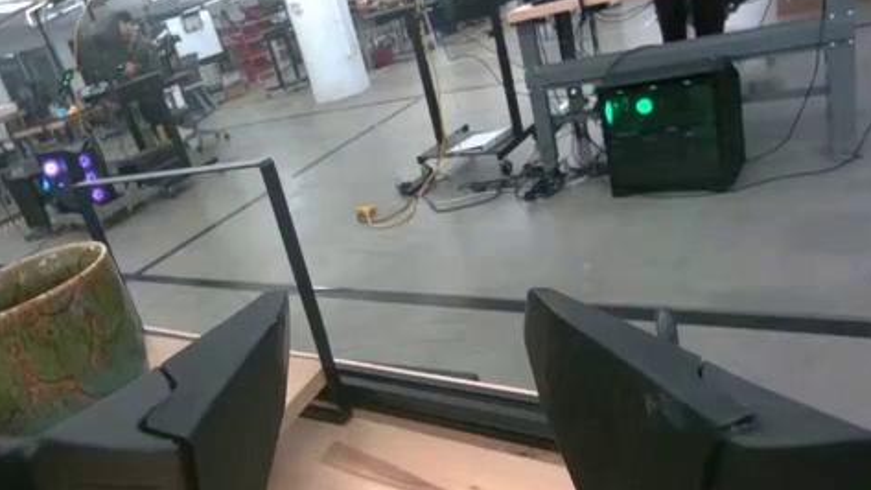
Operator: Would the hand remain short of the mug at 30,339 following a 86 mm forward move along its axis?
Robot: yes
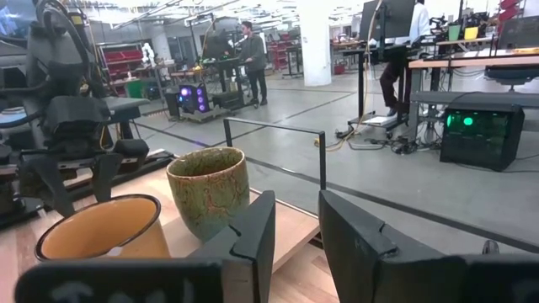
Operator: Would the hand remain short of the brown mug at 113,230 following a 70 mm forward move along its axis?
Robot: yes
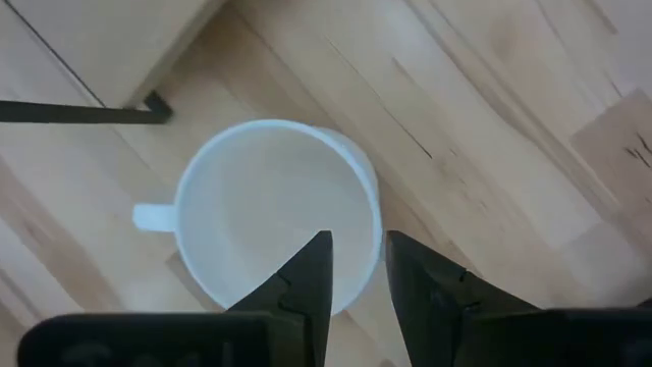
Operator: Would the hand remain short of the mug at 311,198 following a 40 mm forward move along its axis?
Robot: yes
